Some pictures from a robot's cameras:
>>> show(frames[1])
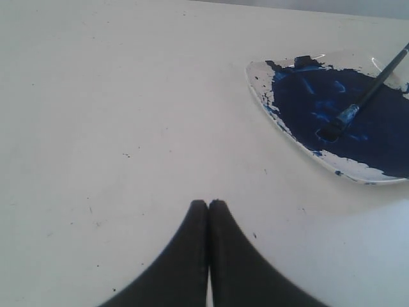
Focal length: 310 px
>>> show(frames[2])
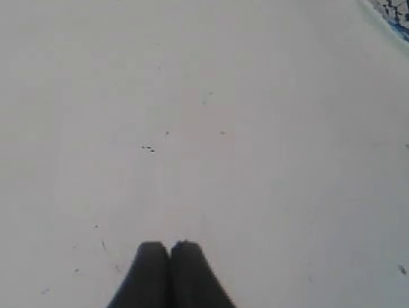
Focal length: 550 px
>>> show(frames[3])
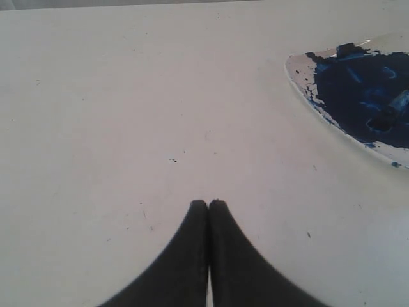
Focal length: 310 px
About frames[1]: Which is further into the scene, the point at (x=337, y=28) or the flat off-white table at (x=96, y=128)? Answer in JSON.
{"value": "point at (x=337, y=28)"}
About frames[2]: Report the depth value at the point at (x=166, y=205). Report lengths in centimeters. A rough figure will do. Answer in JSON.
{"value_cm": 29}
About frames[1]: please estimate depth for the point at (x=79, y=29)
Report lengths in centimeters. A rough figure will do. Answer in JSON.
{"value_cm": 50}
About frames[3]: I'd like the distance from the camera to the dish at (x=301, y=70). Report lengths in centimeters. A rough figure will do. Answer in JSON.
{"value_cm": 42}
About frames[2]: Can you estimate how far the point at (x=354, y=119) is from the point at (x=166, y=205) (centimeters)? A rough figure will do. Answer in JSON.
{"value_cm": 12}
